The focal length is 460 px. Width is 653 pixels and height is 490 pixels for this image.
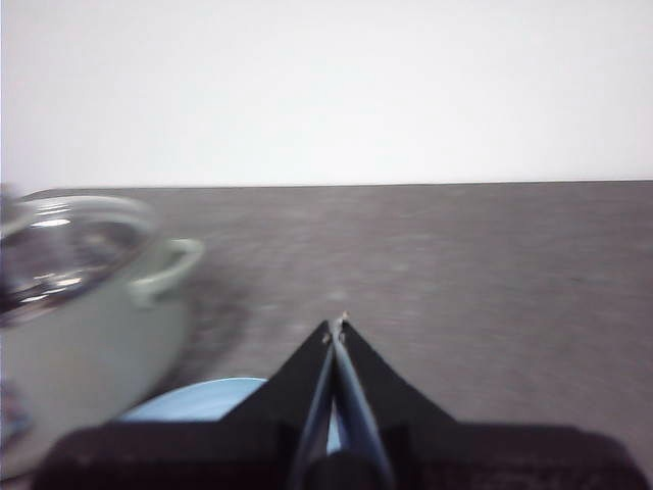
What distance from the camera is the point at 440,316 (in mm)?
455

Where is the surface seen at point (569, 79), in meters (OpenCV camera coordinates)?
(0.326, -0.228, 0.641)

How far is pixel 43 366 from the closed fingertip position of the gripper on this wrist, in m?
0.26

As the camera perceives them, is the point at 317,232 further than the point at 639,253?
Yes

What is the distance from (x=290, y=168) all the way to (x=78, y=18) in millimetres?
422

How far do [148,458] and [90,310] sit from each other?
1.002ft

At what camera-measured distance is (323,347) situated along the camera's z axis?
110 mm

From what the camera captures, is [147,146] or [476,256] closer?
[476,256]

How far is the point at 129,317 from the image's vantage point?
34.5 centimetres

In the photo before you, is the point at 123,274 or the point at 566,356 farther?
the point at 566,356

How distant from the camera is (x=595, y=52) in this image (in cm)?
61.8

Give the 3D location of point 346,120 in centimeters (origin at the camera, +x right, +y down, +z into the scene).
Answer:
(1.9, -19.9, 74.5)

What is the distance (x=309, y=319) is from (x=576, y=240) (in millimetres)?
330

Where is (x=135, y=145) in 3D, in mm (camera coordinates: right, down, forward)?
(-371, -182, 859)

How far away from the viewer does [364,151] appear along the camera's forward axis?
0.76m

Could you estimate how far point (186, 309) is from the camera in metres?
0.42

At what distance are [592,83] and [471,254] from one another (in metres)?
0.32

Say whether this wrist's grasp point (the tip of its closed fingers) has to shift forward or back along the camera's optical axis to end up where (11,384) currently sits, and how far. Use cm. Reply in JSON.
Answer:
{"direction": "forward", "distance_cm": 16.0}

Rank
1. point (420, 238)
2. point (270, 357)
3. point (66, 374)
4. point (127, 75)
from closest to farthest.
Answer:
1. point (66, 374)
2. point (270, 357)
3. point (420, 238)
4. point (127, 75)

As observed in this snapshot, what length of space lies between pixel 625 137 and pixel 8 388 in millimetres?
765

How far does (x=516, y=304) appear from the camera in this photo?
0.46 metres

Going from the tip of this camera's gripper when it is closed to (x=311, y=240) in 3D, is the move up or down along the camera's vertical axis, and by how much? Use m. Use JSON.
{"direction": "up", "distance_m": 0.030}

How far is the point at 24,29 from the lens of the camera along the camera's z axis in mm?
784

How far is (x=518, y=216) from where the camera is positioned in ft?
2.03

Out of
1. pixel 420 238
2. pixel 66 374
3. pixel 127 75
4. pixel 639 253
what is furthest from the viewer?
pixel 127 75

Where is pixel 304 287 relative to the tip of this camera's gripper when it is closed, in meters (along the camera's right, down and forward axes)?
(-0.035, 0.025, 0.401)

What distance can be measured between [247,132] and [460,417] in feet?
1.99
